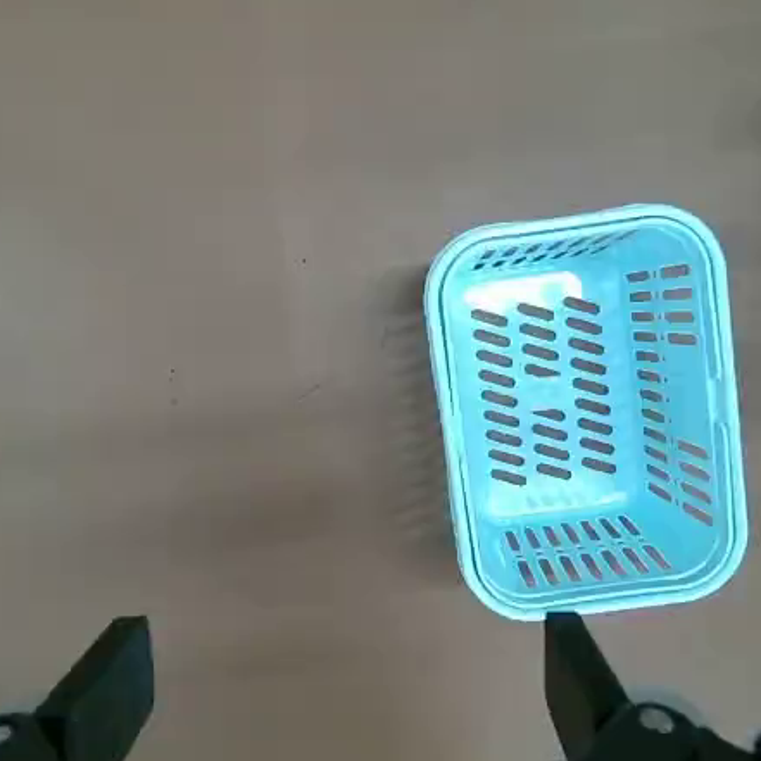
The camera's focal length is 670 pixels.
Q1. More than 20 inches wide: is that true of the blue basket at <582, 345>?
[A] Yes
[B] No
A1. [B]

Q2. How far is the blue basket at <582, 345> from me, looking through this camera?
[A] 23.0 inches
[B] 8.5 inches
[C] 5.2 inches
[D] 14.0 inches
A2. [A]

